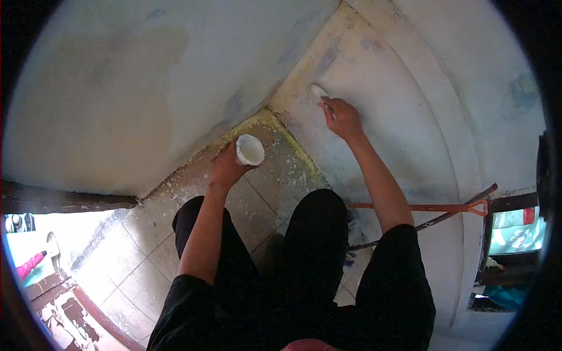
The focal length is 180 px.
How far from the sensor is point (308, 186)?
0.92m

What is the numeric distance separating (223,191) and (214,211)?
6.0 centimetres

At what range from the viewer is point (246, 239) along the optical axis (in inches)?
30.30

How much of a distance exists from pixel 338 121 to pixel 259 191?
50.9cm

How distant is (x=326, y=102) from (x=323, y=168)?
48.0 cm

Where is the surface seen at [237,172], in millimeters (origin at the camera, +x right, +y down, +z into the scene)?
(-110, -12, 496)

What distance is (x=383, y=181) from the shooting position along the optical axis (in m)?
0.38

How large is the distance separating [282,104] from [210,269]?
2.348ft

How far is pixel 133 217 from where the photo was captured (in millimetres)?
606

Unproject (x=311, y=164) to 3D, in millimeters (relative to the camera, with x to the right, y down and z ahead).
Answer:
(184, -66, 936)

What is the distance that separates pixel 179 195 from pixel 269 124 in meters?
0.55

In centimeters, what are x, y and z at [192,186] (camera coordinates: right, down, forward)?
(-36.4, 4.4, 72.5)

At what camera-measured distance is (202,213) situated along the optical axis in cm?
40.3

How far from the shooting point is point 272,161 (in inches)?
34.24

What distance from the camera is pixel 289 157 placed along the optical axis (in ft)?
2.96

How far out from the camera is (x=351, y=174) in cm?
76.9

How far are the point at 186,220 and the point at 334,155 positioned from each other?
2.087 ft

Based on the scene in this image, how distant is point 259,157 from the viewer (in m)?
0.51

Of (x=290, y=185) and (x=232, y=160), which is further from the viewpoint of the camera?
(x=290, y=185)

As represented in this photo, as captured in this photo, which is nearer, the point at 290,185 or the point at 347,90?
the point at 347,90
